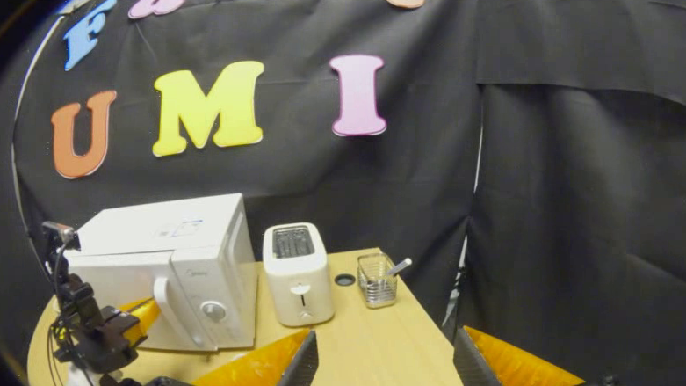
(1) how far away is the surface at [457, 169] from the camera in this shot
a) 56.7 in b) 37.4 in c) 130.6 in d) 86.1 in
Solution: b
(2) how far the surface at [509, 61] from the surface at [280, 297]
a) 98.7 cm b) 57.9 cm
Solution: a
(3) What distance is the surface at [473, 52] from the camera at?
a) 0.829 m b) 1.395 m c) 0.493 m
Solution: a
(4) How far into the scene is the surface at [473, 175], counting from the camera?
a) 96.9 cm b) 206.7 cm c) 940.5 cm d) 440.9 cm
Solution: a
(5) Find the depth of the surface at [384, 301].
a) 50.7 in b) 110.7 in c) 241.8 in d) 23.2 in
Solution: d
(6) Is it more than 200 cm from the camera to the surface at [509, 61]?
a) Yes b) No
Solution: b
